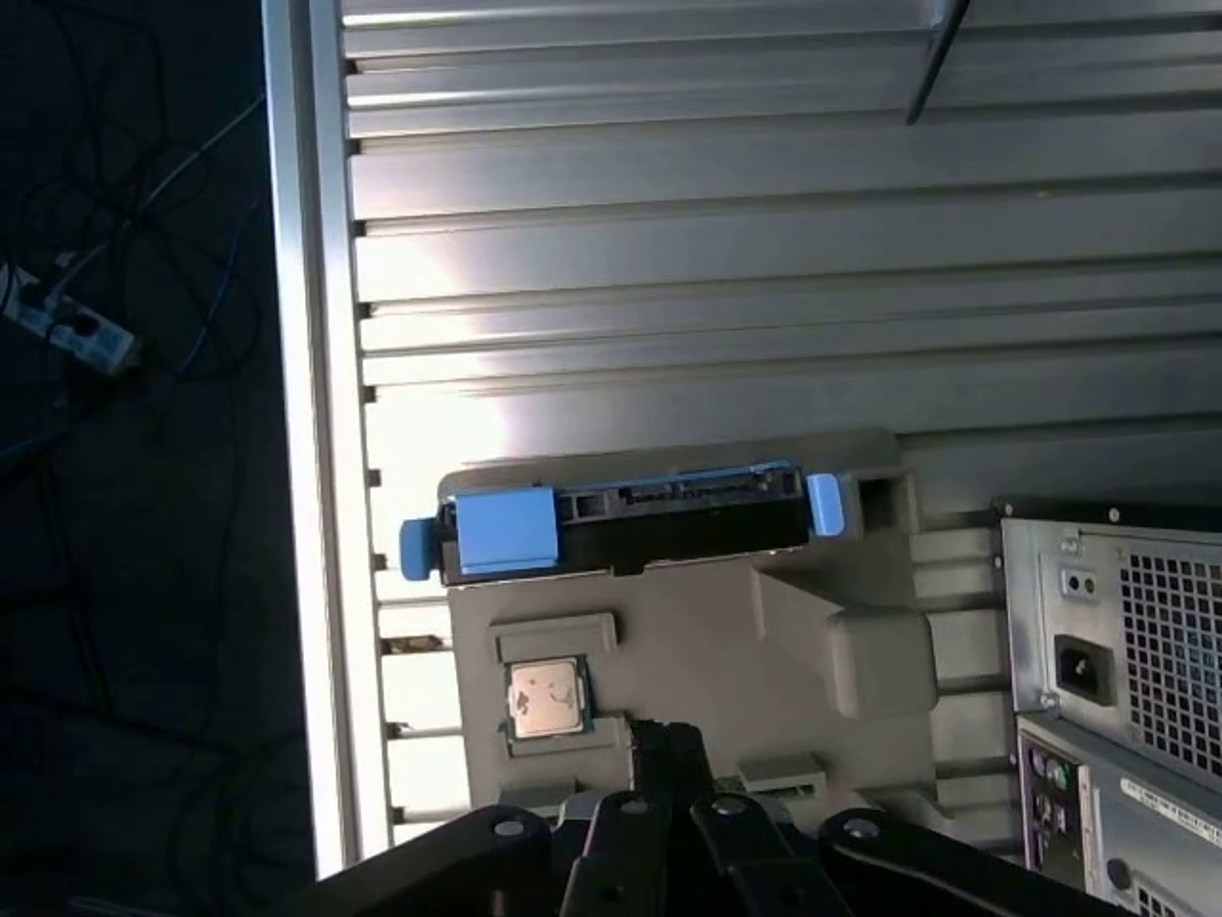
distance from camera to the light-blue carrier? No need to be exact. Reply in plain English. 20 centimetres from the camera.
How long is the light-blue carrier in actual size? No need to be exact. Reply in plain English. My estimate is 11 centimetres.
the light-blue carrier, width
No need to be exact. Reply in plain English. The light-blue carrier: about 2 centimetres.
